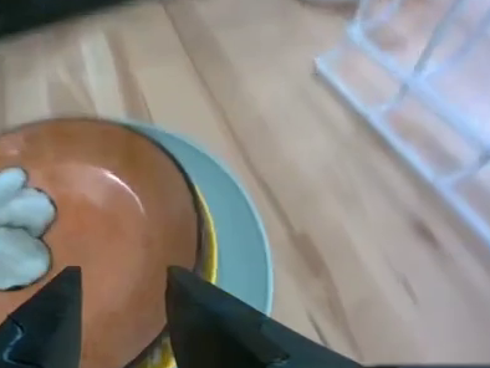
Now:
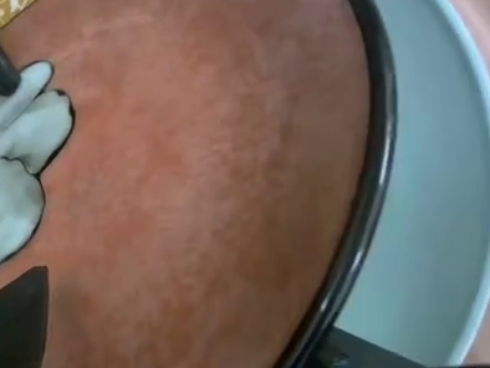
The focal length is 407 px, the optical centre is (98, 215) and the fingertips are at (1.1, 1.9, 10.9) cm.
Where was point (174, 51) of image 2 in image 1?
[110, 181]
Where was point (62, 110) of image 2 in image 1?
[44, 200]
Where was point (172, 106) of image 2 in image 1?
[116, 207]
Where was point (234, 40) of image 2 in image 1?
[142, 184]
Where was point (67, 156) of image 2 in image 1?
[58, 228]
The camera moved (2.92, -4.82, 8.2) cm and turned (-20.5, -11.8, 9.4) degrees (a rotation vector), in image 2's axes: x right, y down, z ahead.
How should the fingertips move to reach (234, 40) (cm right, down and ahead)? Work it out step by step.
In image 1: (142, 184)
Lens distortion: too large to triangulate
Depth by eye ≈ 13.4 cm
Right of the camera = (x - centre x) × depth / focal length = (234 - 98) × 13.4 / 407 = 4.5 cm
Down from the camera = (y - centre y) × depth / focal length = (40 - 215) × 13.4 / 407 = -5.8 cm
From the fingertips = (right, down, depth) - fingertips = (4.5, -5.8, 13.4) - (1.1, 1.9, 10.9) = (3.4, -7.7, 2.5) cm
Would the fingertips close on that exact spot? no
